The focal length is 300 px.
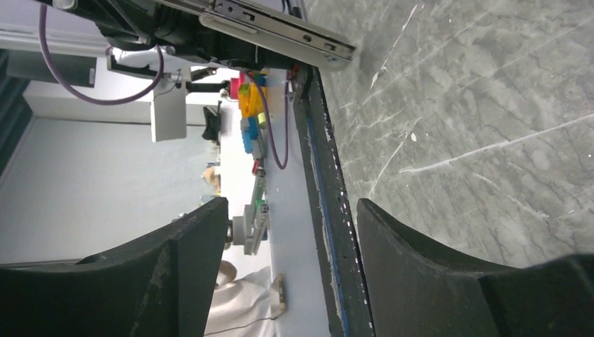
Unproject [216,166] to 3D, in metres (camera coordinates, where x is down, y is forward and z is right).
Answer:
(-0.010, 3.071, -0.866)

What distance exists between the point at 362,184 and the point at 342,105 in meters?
0.109

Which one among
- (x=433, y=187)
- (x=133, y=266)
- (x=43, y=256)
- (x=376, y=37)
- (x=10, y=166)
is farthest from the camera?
(x=10, y=166)

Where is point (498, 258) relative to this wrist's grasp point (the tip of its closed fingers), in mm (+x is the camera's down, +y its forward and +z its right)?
(30, 11, 110)

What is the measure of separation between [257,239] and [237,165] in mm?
1589

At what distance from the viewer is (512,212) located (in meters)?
0.153

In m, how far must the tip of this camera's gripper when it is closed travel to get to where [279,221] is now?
0.597

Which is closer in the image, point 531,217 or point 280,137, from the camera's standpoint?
point 531,217

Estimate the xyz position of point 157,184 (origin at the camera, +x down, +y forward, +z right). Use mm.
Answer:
(176, 2969, -1417)

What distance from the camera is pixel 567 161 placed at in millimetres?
129

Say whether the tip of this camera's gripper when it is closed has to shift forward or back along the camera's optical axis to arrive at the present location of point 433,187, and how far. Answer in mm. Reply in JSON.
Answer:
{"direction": "forward", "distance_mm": 62}

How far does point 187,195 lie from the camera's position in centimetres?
299.7

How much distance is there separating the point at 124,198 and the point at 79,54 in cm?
233.9

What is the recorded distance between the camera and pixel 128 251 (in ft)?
0.263

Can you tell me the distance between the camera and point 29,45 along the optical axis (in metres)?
0.796

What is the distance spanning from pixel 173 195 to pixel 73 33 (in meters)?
2.333

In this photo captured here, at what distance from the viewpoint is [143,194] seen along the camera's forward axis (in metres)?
2.909

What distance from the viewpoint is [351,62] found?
347 millimetres

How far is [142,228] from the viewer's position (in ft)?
9.203

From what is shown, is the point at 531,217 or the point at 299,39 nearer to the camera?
the point at 531,217

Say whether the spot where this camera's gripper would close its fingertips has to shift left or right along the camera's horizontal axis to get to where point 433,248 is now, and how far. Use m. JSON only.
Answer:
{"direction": "right", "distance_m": 0.042}

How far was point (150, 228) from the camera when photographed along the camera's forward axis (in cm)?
282.3

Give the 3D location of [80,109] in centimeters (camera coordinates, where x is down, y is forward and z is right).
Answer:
(-56.8, 299.9, -220.9)

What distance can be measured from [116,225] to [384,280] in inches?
126.49

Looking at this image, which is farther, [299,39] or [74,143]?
[74,143]

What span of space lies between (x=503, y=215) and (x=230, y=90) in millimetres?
1468

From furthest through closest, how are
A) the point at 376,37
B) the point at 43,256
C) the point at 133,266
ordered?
1. the point at 43,256
2. the point at 376,37
3. the point at 133,266
